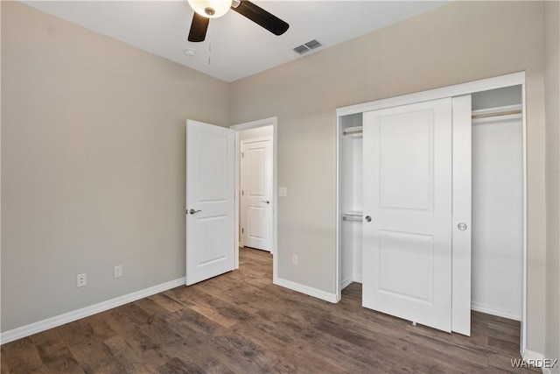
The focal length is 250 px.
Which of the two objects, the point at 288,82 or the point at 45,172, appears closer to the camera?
the point at 45,172

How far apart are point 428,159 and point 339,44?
1564 millimetres

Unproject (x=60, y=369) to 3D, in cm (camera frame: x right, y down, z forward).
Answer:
(-156, 129, 181)

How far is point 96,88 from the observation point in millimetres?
2586

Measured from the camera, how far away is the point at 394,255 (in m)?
2.50

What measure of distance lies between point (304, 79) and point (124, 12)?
189 centimetres

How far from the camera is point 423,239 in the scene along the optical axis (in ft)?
7.68

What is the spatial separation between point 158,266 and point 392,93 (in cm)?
325

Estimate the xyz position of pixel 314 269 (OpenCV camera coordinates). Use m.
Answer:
(0.41, 0.97, 3.00)

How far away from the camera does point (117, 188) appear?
2736 mm

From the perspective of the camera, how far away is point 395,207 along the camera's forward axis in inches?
97.7

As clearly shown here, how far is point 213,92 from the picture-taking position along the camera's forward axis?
3.67m

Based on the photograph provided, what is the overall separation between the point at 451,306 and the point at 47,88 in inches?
160

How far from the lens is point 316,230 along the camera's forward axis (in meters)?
2.99

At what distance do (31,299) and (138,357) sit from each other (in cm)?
118

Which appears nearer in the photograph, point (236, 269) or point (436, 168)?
point (436, 168)

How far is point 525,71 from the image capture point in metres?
1.89

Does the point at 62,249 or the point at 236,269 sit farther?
the point at 236,269

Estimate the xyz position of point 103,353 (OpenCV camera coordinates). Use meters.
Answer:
(-1.37, 1.29, 1.97)

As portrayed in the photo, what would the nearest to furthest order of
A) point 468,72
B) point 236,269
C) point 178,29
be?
point 468,72 → point 178,29 → point 236,269

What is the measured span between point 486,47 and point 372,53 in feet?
3.07

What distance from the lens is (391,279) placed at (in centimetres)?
252

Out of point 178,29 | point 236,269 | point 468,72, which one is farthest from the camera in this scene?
point 236,269
